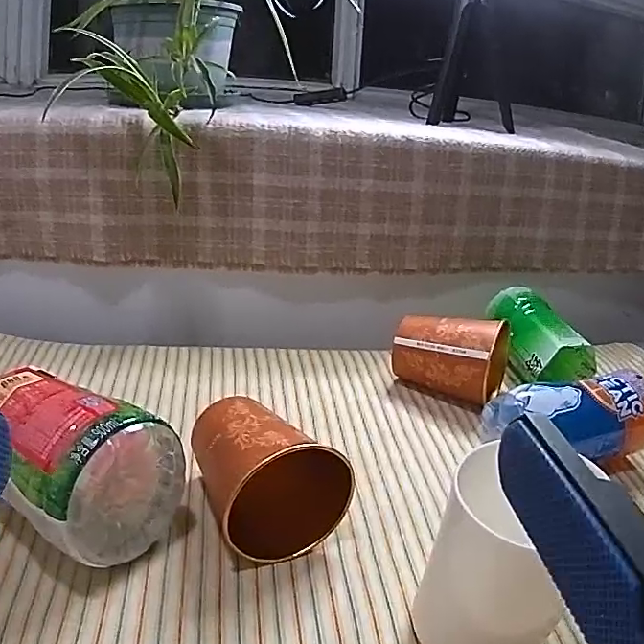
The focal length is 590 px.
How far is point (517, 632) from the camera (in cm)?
18.6
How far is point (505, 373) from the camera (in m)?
0.48
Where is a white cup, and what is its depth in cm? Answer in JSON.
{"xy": [485, 607], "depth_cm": 18.7}
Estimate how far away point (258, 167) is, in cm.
50.9
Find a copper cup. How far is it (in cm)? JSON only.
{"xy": [448, 356], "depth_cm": 42.3}
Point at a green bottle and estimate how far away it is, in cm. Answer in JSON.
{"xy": [548, 348], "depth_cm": 42.6}
